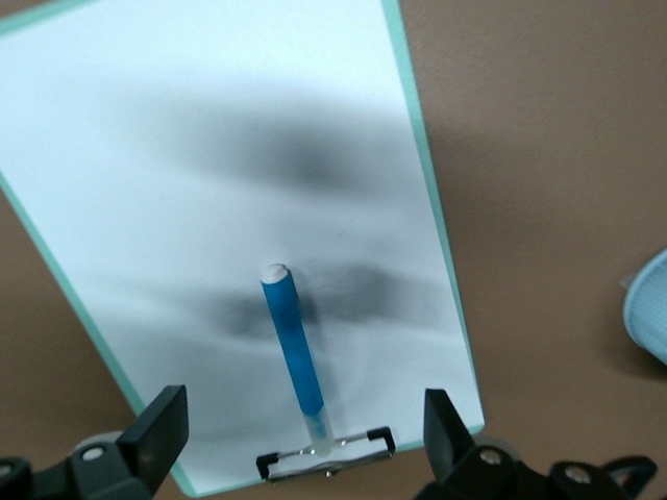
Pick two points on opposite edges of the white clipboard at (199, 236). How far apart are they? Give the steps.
Physical size ≈ 22.3 cm
Edge pixels: (49, 268), (435, 187)
Apparent size = √((435 − 49)² + (268 − 187)²) = 394 px
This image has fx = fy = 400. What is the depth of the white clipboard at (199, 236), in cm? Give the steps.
Distance = focal length × physical size ÷ apparent size = 400 × 22.3 ÷ 394 = 22.6 cm
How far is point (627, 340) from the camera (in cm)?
25.4
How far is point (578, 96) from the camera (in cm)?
20.3
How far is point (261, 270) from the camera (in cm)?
23.1
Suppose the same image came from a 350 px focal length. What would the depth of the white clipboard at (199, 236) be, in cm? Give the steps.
Distance = focal length × physical size ÷ apparent size = 350 × 22.3 ÷ 394 = 19.8 cm
